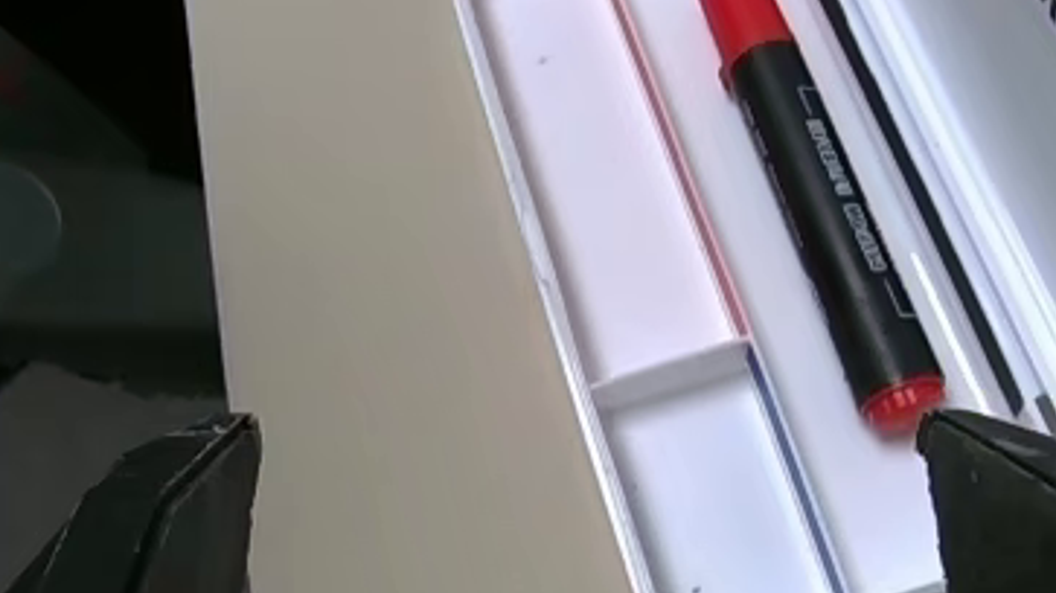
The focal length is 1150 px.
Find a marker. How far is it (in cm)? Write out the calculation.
Position in the image: (880, 338)
Edge pixels: (782, 206), (854, 176)
Apparent size = sqrt((854 - 782)**2 + (206 - 176)**2) = 78 px
Actual size ~ 1.7 cm
Distance from the camera = focal length * actual size / apparent size = 1150 * 1.7 / 78 = 25.1 cm
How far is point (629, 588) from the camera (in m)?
0.24
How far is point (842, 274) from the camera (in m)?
0.24
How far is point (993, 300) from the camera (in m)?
0.24
